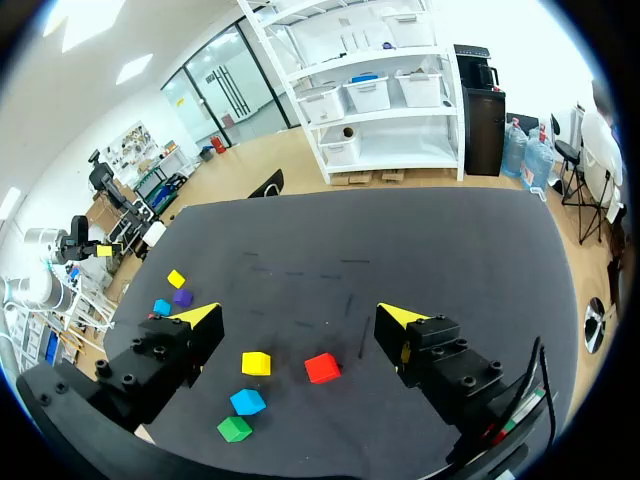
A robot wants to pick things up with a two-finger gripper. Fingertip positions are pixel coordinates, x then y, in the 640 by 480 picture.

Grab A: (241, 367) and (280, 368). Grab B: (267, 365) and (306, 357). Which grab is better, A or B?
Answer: A

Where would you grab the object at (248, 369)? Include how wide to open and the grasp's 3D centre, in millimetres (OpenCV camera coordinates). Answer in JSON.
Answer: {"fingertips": [[264, 382], [266, 348]], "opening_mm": 52, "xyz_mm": [-57, 186, 250]}

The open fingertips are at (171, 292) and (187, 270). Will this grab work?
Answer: Yes

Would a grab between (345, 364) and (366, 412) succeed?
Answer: No

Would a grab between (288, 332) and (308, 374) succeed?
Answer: No

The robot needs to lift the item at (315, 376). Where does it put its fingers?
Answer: [[306, 377], [344, 361]]

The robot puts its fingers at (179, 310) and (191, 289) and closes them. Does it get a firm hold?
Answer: Yes

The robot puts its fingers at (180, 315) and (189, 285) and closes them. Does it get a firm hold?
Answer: Yes

